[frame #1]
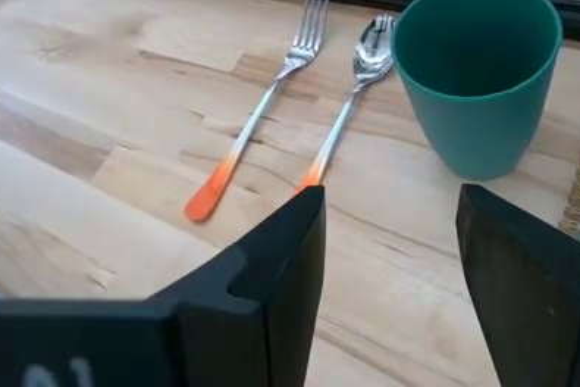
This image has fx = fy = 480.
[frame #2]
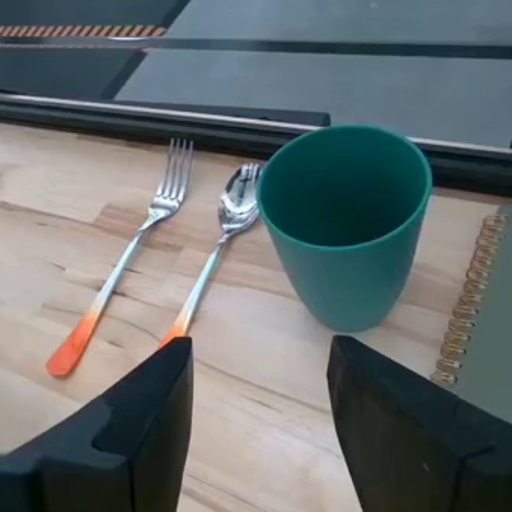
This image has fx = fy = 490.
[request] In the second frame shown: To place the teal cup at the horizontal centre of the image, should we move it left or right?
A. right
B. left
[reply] B. left
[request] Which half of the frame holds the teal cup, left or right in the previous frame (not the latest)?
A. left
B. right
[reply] B. right
